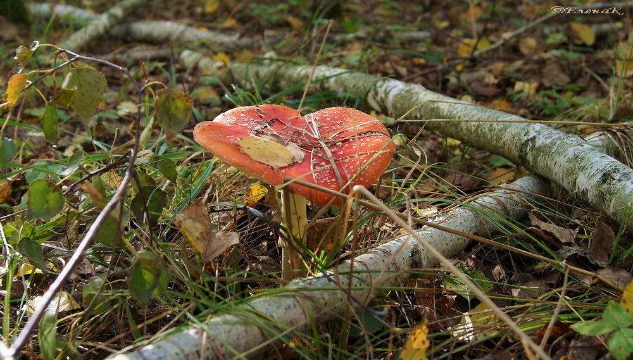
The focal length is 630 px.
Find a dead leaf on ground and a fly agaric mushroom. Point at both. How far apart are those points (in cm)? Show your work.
Dead leaf on ground: pixel (204, 232), depth: about 44.3 cm
Fly agaric mushroom: pixel (300, 154), depth: about 44.5 cm
Difference in the image plane: about 8.7 cm
Depth difference = 44.5 - 44.3 = 0.2 cm
Straight-line distance = sqrt(difference in the image plane^2 + depth difference^2) = sqrt(8.7^2 + 0.2^2) = 8.7 cm
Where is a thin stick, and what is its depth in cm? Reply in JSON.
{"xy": [464, 235], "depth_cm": 44.3}
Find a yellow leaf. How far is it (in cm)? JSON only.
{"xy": [271, 151], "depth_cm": 42.9}
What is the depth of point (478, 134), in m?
0.64
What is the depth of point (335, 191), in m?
0.42
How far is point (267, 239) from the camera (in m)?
0.56
